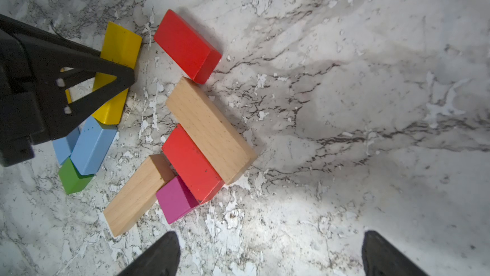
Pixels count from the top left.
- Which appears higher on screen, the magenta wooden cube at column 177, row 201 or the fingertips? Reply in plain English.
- In the photo, the magenta wooden cube at column 177, row 201 appears higher than the fingertips.
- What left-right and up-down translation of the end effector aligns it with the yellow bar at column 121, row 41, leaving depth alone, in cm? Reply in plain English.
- Move the gripper 13.6 cm to the left and 8.2 cm up.
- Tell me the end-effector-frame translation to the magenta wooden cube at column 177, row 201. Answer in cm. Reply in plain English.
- The fingertips will meet the magenta wooden cube at column 177, row 201 after a gripper-frame move of 7.7 cm to the left, 3.2 cm down and 5.9 cm forward.
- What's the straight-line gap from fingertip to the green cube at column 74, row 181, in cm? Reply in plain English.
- About 24.8 cm straight-line.
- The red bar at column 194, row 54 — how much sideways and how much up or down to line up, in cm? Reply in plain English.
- 6.0 cm to the left and 7.4 cm up.
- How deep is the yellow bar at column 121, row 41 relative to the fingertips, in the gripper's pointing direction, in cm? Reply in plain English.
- The yellow bar at column 121, row 41 is 13.0 cm ahead.
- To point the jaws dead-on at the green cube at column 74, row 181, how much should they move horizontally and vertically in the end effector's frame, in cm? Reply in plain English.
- To line the gripper up with the green cube at column 74, row 181 in its own frame, it should move 21.9 cm to the left and 5.1 cm down.
